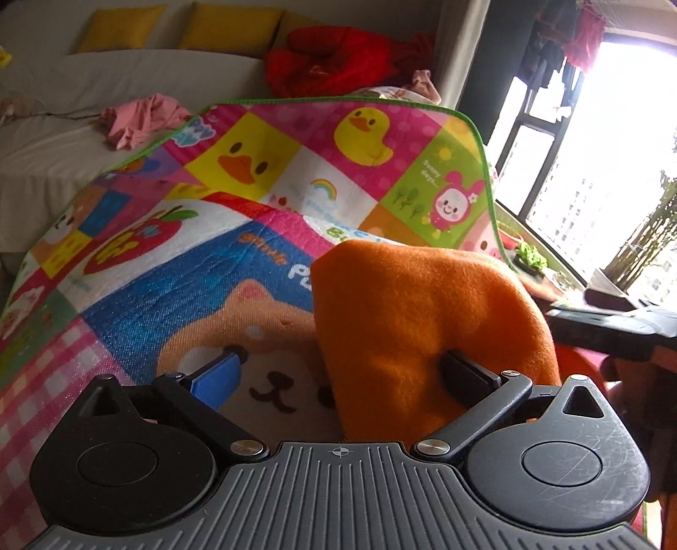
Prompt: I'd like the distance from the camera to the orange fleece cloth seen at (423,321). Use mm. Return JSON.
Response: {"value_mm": 138}

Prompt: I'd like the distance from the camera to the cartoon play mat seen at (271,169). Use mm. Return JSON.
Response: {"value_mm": 589}

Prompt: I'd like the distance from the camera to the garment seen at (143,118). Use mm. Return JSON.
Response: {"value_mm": 651}

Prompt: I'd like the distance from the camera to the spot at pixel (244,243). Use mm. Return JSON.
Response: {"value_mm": 278}

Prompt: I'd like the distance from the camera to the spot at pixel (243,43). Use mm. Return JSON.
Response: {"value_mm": 918}

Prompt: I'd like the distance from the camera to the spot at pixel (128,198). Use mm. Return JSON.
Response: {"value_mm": 416}

